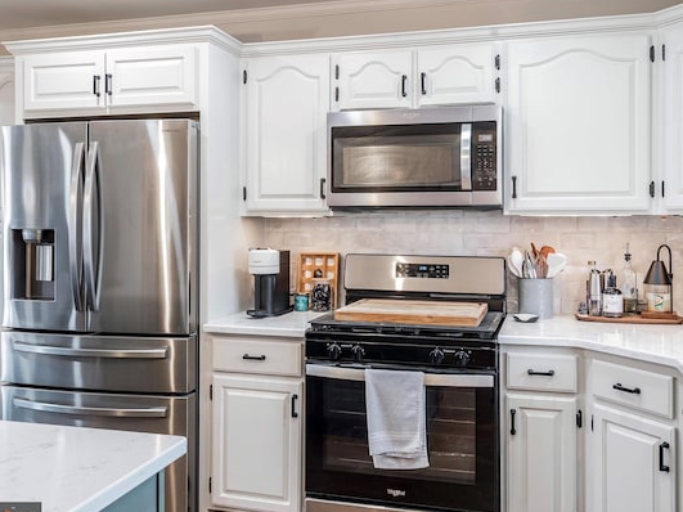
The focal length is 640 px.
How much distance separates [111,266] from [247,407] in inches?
33.6

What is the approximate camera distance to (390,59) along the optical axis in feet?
9.62

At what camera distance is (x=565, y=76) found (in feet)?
8.93

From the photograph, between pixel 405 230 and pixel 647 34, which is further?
pixel 405 230

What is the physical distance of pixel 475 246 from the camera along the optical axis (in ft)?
10.2

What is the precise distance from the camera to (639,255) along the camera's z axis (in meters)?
2.91

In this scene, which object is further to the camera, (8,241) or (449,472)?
(8,241)

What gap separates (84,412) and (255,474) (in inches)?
31.7

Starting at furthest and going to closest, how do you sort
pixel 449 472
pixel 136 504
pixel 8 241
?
pixel 8 241 > pixel 449 472 > pixel 136 504

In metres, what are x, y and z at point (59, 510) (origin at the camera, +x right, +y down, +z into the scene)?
(-0.39, 0.35, 0.91)

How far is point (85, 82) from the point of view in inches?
121

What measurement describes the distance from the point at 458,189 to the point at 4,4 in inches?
104

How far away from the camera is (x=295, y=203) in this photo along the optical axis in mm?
3094

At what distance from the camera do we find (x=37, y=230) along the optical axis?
9.64 feet

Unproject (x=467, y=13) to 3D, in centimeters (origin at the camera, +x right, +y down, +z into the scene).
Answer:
(63, -120, 316)

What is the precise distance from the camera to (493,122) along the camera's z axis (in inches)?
107

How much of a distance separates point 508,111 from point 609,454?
1467 millimetres

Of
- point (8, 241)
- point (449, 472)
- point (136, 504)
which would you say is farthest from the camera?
point (8, 241)

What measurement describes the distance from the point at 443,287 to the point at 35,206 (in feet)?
6.23

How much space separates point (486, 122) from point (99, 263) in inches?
70.4

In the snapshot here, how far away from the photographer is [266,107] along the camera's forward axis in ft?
10.2

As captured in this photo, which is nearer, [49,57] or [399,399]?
[399,399]

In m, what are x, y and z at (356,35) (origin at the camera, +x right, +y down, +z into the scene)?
(0.08, -1.12, 3.26)
